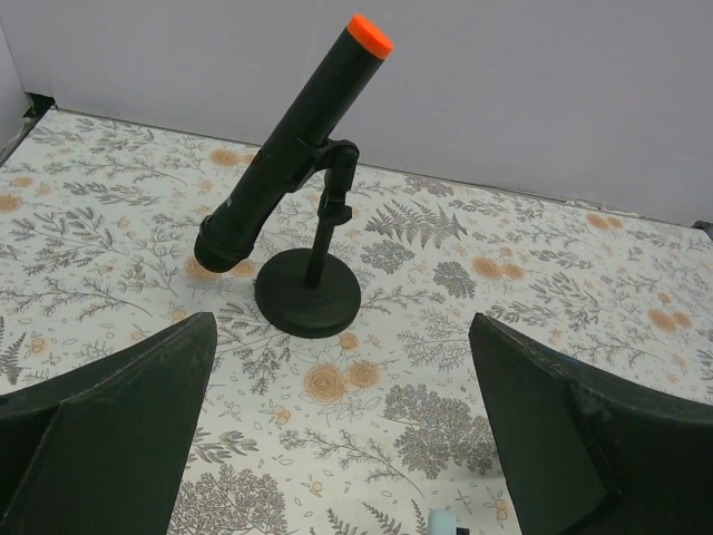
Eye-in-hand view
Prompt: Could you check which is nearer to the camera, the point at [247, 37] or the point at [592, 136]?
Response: the point at [247, 37]

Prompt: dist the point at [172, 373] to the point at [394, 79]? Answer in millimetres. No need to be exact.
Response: 582 mm

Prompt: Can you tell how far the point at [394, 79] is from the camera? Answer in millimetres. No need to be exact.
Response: 603 mm

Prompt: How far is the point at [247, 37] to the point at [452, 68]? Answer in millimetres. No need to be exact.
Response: 276 mm

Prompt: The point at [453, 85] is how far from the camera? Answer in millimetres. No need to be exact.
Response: 613 mm

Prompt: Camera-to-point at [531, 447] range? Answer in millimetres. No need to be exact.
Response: 101 mm

